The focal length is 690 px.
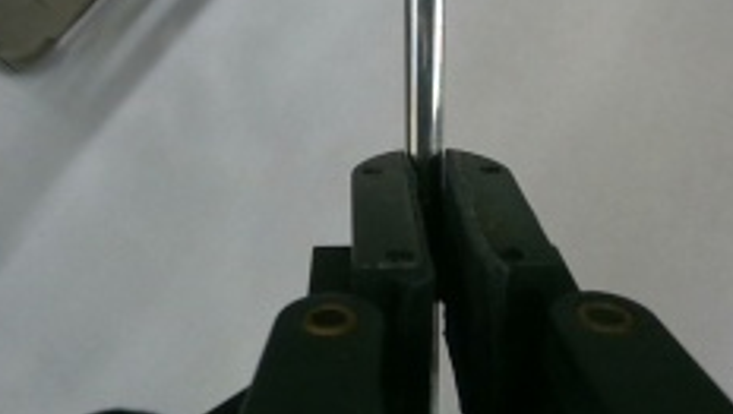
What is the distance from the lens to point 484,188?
90 mm

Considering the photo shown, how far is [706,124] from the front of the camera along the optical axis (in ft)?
0.64

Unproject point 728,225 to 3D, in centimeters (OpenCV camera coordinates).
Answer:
(10.1, 0.5, 19.1)

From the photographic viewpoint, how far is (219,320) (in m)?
0.17

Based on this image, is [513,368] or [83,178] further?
[83,178]

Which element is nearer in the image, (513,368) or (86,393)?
(513,368)

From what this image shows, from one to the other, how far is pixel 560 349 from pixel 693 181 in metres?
0.14

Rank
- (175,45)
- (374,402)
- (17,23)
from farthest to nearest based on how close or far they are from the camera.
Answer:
(175,45) → (17,23) → (374,402)

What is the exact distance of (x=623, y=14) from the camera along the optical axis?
195 mm

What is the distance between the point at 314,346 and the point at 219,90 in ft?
0.42

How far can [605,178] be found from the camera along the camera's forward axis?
0.620ft

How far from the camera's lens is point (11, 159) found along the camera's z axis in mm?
175

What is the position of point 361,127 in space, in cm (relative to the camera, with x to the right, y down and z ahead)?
(-0.1, -2.2, 18.4)

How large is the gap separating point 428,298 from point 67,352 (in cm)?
12.7

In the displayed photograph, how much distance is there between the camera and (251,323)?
0.18 m

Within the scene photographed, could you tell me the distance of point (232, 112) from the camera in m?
0.18

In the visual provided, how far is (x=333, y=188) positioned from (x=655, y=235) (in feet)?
0.29

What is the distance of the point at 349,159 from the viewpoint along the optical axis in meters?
0.18

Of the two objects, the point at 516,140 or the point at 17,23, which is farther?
the point at 516,140

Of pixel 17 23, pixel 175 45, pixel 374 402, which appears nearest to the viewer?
pixel 374 402

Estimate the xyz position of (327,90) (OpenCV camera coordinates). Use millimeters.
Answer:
(-11, -32, 184)

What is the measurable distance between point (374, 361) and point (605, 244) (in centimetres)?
13.8
